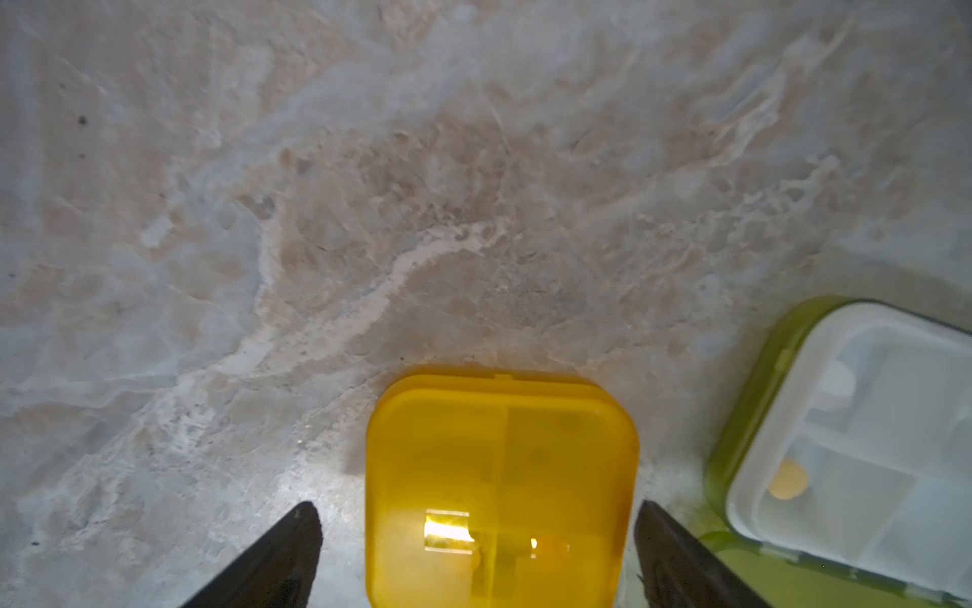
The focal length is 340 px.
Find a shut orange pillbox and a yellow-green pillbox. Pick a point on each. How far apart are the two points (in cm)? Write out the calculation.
Shut orange pillbox: pixel (499, 473), depth ≈ 9.5 cm
Yellow-green pillbox: pixel (852, 448), depth ≈ 9.5 cm
Difference in the image plane ≈ 9.9 cm
Depth difference = 9.5 - 9.5 = 0.0 cm
Total distance = √(difference in the image plane² + depth difference²) = √(9.9² + 0.0²) = 9.9 cm
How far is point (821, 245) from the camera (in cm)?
10.4
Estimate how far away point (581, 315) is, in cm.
10.6
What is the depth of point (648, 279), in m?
0.10
